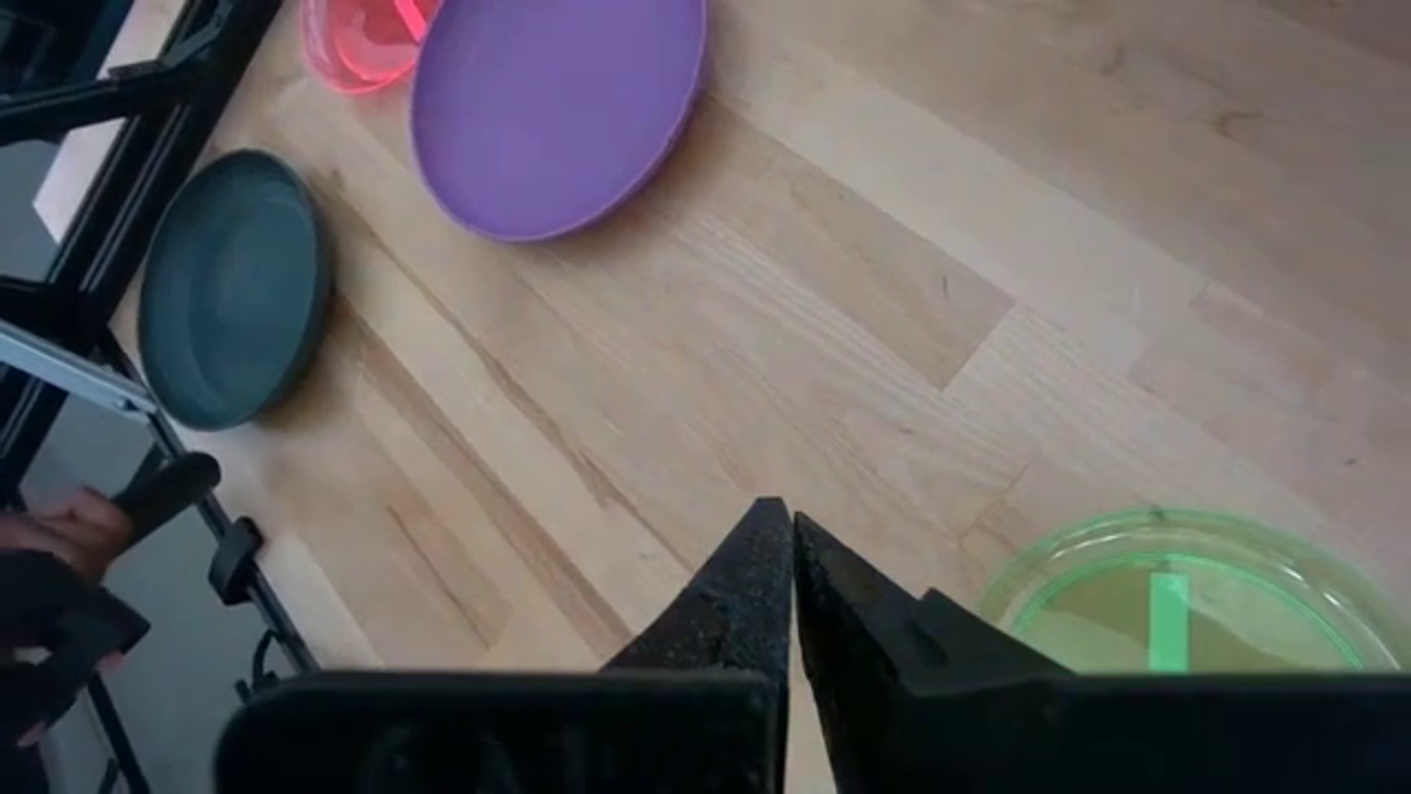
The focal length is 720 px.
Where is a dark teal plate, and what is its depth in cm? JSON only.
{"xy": [237, 287], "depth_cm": 50.9}
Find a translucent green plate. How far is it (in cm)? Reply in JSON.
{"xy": [1162, 592], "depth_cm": 26.6}
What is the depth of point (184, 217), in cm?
51.1
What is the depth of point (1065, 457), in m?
0.284
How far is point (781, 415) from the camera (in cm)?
33.6
